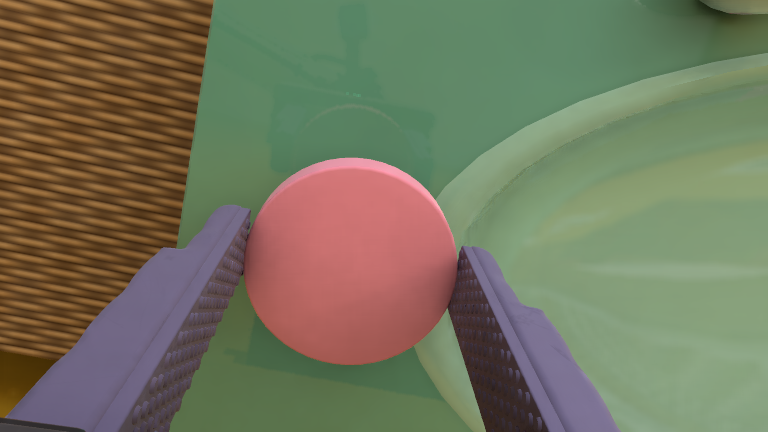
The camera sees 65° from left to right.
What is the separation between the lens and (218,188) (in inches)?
10.79

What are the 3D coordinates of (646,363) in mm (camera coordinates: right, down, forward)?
(181, 102, 413)

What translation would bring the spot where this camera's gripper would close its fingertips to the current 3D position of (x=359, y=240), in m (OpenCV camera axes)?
(0.003, -0.007, -0.010)

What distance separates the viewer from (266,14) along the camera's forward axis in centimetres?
25.3

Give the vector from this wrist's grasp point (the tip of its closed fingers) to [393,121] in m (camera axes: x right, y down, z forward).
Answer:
(0.015, -0.057, 0.061)

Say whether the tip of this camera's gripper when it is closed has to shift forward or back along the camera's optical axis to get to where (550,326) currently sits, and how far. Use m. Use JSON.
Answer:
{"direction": "back", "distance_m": 0.053}

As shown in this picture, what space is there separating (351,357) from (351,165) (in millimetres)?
68

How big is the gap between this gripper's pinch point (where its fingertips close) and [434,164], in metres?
0.086

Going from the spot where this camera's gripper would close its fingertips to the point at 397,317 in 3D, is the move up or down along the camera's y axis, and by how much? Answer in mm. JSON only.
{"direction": "down", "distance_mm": 20}

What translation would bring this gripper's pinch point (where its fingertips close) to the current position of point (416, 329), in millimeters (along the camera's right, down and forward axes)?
(22, 25, 0)

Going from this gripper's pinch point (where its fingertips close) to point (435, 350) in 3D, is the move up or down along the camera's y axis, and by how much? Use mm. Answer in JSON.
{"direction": "down", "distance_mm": 53}

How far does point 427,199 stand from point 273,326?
0.225ft

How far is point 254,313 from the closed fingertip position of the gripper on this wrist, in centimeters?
10.6

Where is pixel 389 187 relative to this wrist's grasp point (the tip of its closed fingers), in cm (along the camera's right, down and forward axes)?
(1.3, -2.4, -1.5)

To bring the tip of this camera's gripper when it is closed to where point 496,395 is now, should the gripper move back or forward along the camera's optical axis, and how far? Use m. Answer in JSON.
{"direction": "back", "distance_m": 0.063}

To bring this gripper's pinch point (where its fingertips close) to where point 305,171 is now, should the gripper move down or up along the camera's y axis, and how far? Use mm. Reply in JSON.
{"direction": "up", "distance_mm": 30}

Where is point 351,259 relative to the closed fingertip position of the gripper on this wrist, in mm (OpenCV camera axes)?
(0, 0, -9)

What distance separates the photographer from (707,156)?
0.365 metres

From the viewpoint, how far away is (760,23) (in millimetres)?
264

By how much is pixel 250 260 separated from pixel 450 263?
6.7cm
